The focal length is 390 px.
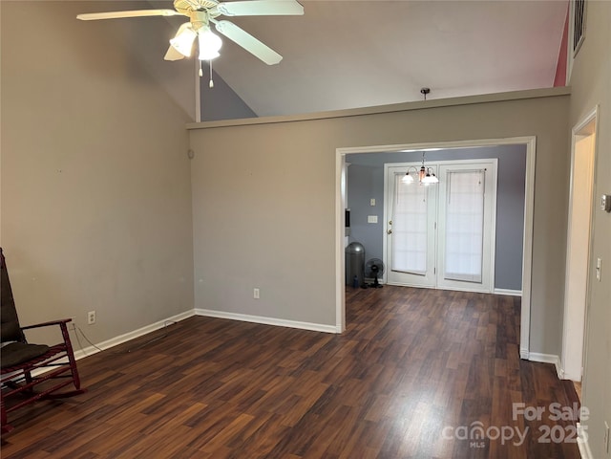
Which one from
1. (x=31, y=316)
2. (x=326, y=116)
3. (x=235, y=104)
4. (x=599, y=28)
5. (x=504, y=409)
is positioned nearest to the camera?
(x=599, y=28)

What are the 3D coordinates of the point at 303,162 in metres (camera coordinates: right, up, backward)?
(-0.03, 0.76, -4.36)

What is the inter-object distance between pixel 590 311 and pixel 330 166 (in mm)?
2697

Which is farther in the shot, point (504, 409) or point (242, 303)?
point (242, 303)

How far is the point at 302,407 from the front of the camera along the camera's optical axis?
279 centimetres

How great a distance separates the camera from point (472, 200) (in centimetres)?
610

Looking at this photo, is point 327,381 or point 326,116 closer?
point 327,381

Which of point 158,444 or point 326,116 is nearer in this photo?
point 158,444

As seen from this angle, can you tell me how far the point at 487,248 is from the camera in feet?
19.8

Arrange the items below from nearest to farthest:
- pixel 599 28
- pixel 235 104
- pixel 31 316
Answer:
pixel 599 28
pixel 31 316
pixel 235 104

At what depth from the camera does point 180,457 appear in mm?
2244

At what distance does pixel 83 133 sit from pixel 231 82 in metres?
2.73

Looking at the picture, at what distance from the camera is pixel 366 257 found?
22.8 feet

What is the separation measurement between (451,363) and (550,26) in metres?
3.43

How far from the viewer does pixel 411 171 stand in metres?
6.50

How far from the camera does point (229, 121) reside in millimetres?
4621

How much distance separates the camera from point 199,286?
5.05m

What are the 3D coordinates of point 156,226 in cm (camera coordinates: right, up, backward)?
(-173, 4, -447)

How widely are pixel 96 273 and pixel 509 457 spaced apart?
3.71m

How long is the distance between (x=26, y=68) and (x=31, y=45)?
0.67 ft

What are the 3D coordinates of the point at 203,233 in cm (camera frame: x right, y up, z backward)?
(-131, -6, -496)

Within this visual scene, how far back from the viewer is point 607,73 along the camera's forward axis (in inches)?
78.3

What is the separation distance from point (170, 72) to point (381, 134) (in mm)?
2625
